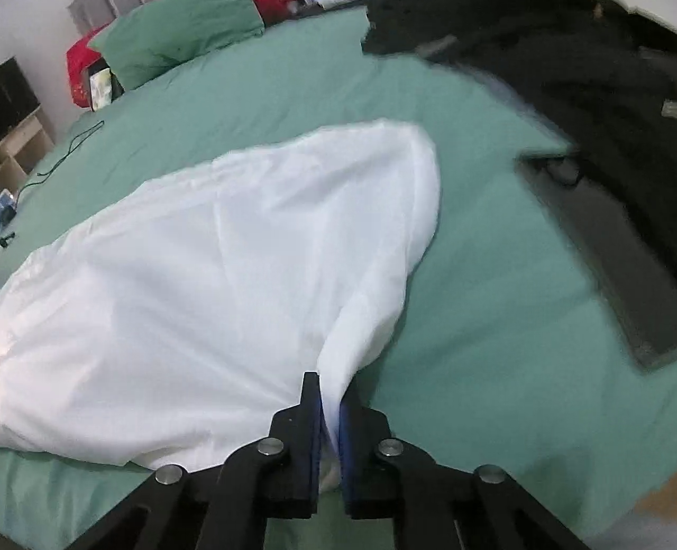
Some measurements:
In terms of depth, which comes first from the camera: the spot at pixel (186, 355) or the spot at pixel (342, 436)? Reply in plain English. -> The spot at pixel (342, 436) is in front.
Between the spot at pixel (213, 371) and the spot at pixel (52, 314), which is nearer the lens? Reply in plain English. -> The spot at pixel (213, 371), it seems.
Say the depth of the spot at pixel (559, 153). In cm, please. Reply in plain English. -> The depth is 20.0 centimetres.
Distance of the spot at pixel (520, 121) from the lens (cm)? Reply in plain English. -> The camera is 23.6 centimetres from the spot at pixel (520, 121).
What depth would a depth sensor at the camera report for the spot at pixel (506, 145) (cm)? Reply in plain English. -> About 21.6 centimetres from the camera.
